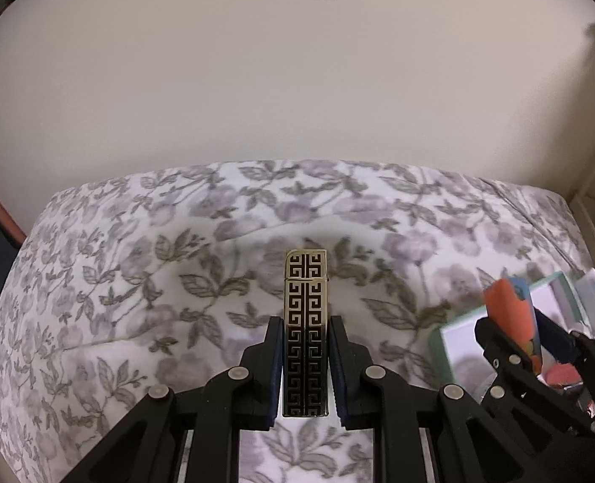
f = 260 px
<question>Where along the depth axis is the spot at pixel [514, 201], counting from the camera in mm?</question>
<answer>Looks like 313mm.</answer>
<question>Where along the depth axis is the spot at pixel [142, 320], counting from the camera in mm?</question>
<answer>Looks like 258mm.</answer>
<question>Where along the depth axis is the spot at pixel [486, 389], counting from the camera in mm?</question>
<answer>Looks like 153mm.</answer>
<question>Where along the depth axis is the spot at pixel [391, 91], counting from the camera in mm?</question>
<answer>Looks like 298mm.</answer>
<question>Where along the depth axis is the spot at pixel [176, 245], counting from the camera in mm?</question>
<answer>Looks like 319mm.</answer>
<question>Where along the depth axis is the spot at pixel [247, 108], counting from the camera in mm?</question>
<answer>Looks like 345mm.</answer>
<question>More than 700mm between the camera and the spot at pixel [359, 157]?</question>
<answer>No.</answer>
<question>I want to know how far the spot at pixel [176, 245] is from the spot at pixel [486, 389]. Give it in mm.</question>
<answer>386mm or so.</answer>
